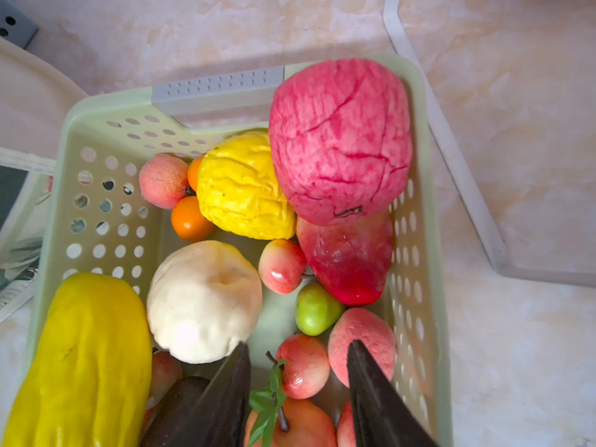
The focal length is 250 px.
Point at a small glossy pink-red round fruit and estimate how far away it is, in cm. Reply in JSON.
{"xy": [304, 368], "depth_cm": 15.0}
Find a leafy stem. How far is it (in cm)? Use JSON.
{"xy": [270, 390], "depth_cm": 14.4}
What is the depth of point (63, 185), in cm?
15.3
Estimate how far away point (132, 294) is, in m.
0.152
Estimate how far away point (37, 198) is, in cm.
16.9
